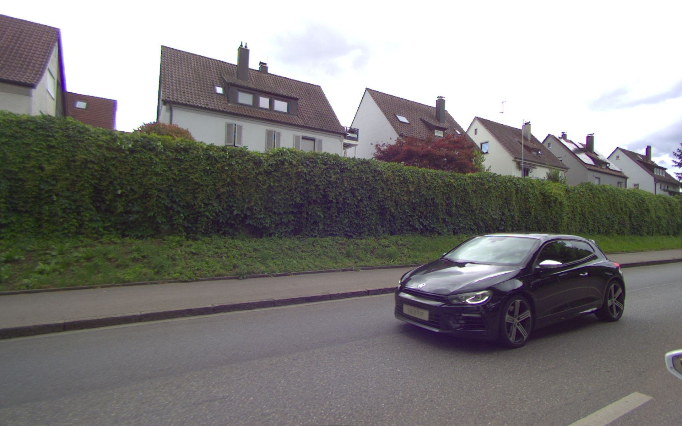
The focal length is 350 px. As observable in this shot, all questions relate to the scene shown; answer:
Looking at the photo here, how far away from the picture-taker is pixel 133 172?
9.61m

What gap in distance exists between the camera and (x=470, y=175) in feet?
54.2

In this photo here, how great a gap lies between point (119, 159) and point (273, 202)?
4.46 m

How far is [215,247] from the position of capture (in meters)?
9.70

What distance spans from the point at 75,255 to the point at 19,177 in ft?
7.50

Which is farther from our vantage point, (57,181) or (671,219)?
(671,219)

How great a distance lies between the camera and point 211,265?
344 inches

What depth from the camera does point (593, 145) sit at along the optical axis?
49257mm

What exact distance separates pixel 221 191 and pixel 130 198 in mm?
2417

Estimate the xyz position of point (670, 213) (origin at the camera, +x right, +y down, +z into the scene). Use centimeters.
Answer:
(2577, -12, 2754)

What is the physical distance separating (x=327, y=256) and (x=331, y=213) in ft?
7.92

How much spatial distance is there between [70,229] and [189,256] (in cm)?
316

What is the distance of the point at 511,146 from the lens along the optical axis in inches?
1470

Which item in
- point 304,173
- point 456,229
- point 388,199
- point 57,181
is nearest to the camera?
point 57,181

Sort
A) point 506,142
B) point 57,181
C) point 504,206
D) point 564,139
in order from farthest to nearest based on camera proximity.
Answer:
point 564,139
point 506,142
point 504,206
point 57,181

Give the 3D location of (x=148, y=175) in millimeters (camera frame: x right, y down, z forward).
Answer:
(-5439, -1061, 9757)

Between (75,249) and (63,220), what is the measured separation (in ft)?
3.22

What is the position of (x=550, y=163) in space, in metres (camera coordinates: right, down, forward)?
(23.17, -5.67, 39.21)

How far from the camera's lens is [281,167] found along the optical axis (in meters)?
11.7

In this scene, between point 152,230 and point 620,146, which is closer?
point 152,230

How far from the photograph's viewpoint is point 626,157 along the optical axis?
56516mm

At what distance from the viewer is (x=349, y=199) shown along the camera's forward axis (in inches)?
513

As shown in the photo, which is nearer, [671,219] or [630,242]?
[630,242]
